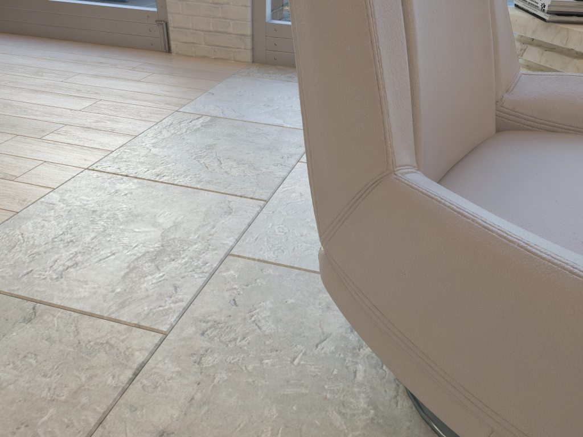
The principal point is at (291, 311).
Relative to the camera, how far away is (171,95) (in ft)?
8.22

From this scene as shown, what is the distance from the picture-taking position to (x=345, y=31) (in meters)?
0.62

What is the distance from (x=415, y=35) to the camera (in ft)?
2.27

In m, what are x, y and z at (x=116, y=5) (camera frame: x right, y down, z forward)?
(-1.11, -1.95, 3.16)

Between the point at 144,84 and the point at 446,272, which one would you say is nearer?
the point at 446,272

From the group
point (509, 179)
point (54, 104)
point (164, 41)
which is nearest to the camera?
point (509, 179)

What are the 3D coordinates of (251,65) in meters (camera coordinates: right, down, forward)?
(-0.24, -1.50, 3.03)

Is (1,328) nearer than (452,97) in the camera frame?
No

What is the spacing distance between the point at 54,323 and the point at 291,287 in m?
0.58

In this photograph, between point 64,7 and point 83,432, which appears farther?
point 64,7

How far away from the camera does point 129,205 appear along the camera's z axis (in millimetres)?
1611

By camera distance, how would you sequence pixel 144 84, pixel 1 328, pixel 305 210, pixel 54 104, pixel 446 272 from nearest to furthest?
pixel 446 272
pixel 1 328
pixel 305 210
pixel 54 104
pixel 144 84

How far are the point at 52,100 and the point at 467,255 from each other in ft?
8.04

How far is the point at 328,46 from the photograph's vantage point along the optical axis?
64 centimetres

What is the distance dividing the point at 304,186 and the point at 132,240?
642 millimetres

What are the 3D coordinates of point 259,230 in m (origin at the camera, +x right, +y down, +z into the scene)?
(-0.10, -0.25, 1.52)

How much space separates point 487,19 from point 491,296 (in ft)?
2.18

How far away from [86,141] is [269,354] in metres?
1.42

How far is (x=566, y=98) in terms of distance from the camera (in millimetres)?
1021

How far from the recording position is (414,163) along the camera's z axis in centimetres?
72

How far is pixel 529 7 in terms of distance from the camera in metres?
1.76

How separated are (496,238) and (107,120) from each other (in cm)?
211

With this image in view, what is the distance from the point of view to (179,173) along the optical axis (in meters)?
1.81
